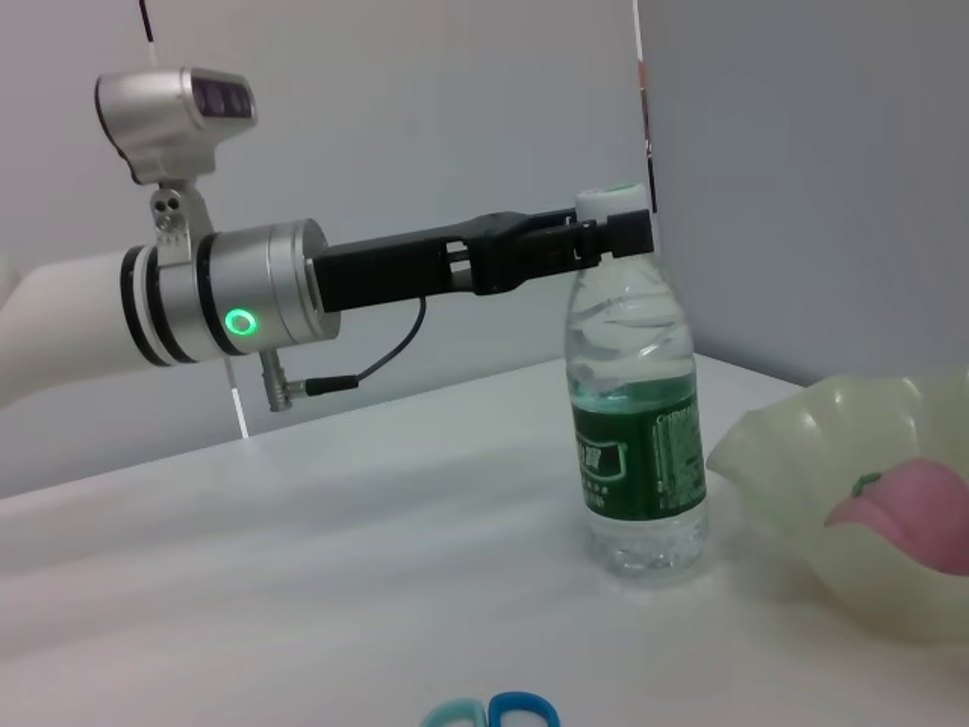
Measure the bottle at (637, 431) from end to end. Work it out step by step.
Physical size ≈ 14.8 cm
Edge pixels: (619, 260), (652, 573)
Size in pixels = √((652 - 619)² + (573 - 260)²) = 315 px
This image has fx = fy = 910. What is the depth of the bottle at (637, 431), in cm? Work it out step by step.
Distance from the camera = focal length · physical size / size in pixels = 910 · 14.8 / 315 = 42.8 cm
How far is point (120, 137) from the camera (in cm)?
38.5
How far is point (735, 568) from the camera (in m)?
0.43
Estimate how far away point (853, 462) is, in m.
0.47
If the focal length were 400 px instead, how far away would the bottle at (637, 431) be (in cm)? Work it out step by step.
Distance from the camera = focal length · physical size / size in pixels = 400 · 14.8 / 315 = 18.8 cm
